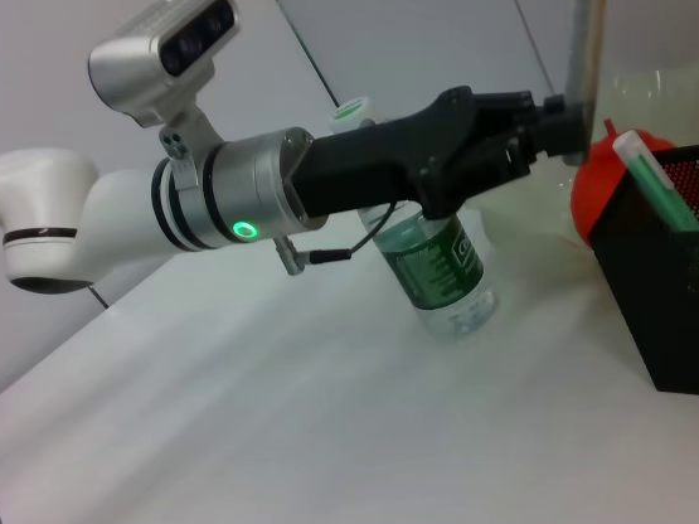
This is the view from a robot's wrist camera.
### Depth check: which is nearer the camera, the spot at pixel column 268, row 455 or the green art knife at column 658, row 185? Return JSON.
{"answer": "green art knife at column 658, row 185"}

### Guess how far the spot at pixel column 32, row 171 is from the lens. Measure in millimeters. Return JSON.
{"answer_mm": 464}

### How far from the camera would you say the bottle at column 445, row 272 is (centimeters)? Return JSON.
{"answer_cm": 51.6}

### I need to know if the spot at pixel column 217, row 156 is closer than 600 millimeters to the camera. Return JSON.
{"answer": true}

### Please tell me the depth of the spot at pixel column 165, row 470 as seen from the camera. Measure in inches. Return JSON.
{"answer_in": 23.4}

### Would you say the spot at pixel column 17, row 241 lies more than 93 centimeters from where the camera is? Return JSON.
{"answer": false}

